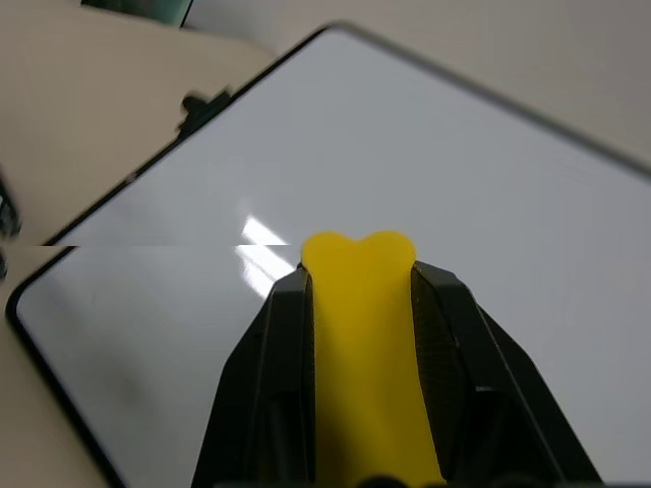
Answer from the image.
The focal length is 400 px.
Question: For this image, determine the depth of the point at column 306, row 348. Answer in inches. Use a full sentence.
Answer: In camera coordinates, the point at column 306, row 348 has a depth of 2.8 in.

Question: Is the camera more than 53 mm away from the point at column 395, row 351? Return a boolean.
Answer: True

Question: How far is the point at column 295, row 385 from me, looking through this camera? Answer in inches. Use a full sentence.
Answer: The distance from the camera to the point at column 295, row 385 is 2.4 in.

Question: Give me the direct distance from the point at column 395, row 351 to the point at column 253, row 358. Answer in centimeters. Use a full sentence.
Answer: Going straight from the point at column 395, row 351 to the point at column 253, row 358 covers 3.8 cm.

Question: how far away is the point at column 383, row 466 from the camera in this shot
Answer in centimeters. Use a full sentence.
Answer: The estimated depth of the point at column 383, row 466 from the camera is 8.3 cm.

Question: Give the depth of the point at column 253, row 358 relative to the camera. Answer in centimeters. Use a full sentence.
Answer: The point at column 253, row 358 is at a depth of 6.7 cm.

